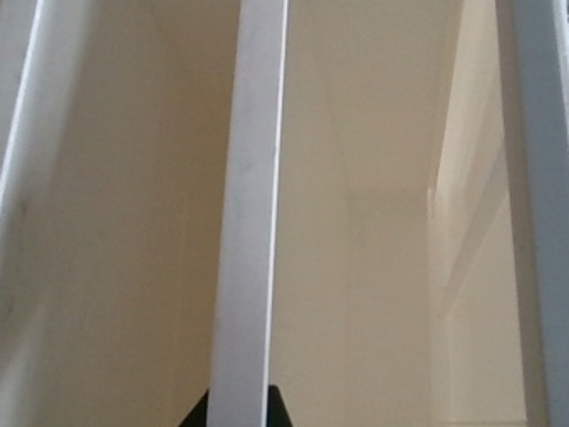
- Determine the distance from the drawer located at (247, 185) to the surface at (130, 37). Measure in centimetres.
- about 10.3 cm
- How long would a straight line from the surface at (279, 111) to the surface at (517, 214) be? Measure in centimetres.
- about 5.8 cm
- Could you work out the distance between the surface at (375, 63) and the surface at (267, 224)? Measure in centimetres.
- about 17.4 cm
- Is the drawer located at (247, 185) nearer than 8 cm to the camera or not?
- no
